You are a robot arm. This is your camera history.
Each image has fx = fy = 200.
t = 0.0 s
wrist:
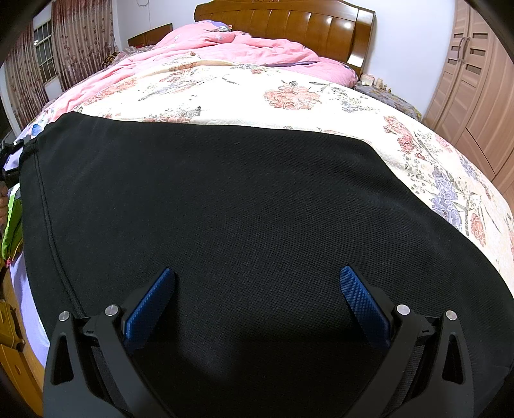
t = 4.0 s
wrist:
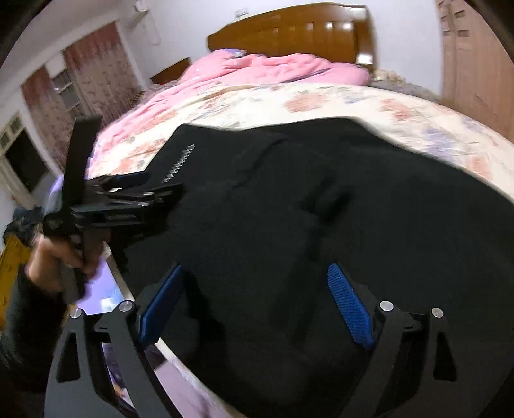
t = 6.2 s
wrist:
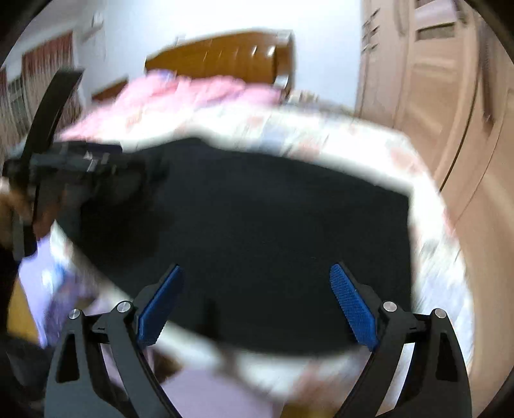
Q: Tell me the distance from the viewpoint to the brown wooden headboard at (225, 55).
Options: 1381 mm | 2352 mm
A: 1381 mm
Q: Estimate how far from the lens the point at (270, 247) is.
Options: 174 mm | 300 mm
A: 174 mm
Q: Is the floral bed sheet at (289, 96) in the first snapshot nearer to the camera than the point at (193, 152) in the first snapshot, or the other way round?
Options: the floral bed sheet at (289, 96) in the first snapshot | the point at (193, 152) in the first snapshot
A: the point at (193, 152) in the first snapshot
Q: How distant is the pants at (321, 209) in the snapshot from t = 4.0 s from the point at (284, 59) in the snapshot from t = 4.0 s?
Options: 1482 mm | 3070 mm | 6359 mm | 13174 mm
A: 1482 mm
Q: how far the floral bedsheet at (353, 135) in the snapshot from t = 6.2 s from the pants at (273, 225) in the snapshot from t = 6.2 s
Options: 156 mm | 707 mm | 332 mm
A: 332 mm
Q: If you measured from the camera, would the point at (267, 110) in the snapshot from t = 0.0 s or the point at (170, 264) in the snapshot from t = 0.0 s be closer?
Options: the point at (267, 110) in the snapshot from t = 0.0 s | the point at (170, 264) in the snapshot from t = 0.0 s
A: the point at (170, 264) in the snapshot from t = 0.0 s
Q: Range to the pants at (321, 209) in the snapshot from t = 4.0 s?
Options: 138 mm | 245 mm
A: 138 mm
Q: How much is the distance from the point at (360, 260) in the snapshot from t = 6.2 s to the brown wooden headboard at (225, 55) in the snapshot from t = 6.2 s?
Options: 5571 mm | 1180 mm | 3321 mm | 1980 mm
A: 1980 mm
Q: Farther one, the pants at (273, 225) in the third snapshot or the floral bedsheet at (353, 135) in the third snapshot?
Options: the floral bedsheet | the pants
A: the floral bedsheet
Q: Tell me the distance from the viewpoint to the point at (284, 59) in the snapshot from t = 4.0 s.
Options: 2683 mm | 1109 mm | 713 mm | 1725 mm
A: 1109 mm
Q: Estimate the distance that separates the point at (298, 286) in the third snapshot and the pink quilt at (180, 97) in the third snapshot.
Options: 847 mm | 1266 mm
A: 1266 mm
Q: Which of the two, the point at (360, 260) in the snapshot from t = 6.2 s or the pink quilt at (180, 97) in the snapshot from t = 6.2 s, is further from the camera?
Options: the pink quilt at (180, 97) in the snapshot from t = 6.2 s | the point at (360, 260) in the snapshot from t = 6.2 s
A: the pink quilt at (180, 97) in the snapshot from t = 6.2 s
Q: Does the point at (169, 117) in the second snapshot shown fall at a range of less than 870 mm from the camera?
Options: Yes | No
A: Yes
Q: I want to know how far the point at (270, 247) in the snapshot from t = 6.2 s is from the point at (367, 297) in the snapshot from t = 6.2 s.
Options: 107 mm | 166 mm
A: 107 mm
